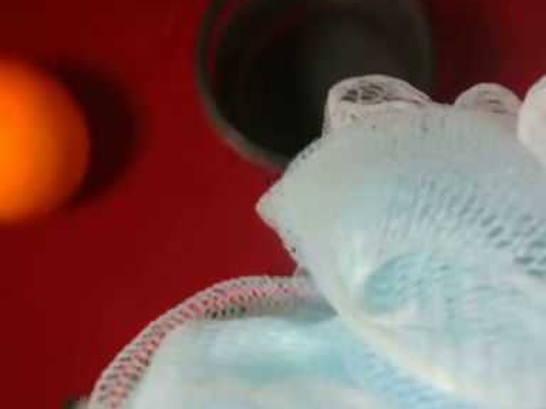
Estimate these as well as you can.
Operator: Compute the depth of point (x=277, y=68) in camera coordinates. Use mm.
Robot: 395 mm
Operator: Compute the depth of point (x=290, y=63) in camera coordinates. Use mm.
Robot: 396 mm
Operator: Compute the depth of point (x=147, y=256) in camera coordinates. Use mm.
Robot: 408 mm
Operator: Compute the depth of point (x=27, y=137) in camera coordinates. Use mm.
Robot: 357 mm
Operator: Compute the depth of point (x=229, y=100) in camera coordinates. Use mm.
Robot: 359 mm
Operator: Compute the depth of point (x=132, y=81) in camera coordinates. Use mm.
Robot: 418 mm
